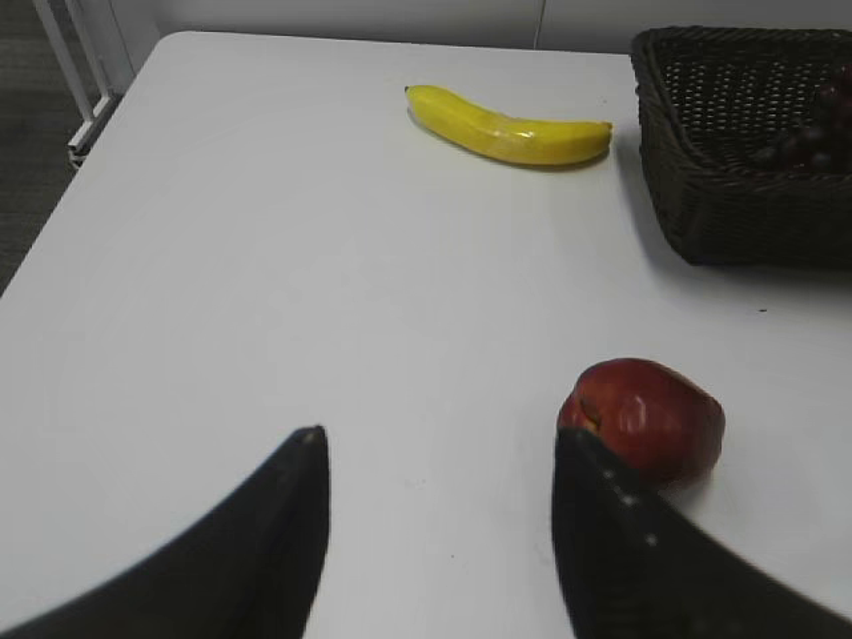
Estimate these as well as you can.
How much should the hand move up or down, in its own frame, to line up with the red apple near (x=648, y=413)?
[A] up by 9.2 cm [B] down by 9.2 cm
[B]
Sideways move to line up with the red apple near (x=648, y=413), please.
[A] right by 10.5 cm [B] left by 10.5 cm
[A]
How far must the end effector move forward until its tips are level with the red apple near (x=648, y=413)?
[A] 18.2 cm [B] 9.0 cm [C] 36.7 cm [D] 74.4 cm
[A]
